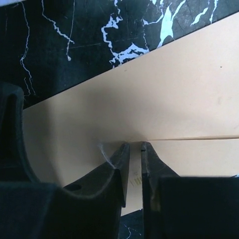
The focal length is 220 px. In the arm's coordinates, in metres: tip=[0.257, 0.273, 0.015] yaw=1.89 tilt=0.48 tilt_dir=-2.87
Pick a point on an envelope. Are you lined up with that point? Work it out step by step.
Envelope: at (213, 89)
Where the gripper would land: (134, 145)
Offset right in the picture ≈ 0.051 m
Offset up in the picture ≈ 0.040 m
Picture right, in the arm's axes = (cos(yaw), sin(yaw)) = (cos(1.89), sin(1.89)) = (-0.314, 0.949)
Picture up, in the arm's axes = (-sin(yaw), cos(yaw)) = (-0.949, -0.314)
Move = offset right * picture right + offset up * picture up = 0.051 * (-0.314, 0.949) + 0.040 * (-0.949, -0.314) = (-0.054, 0.036) m
Goal = tip + move = (0.257, 0.273) + (-0.054, 0.036) = (0.203, 0.309) m
Distance to move = sqrt((-0.054)^2 + 0.036^2) = 0.065 m
Lined up (within 0.02 m)? 0.065 >= 0.02, so no
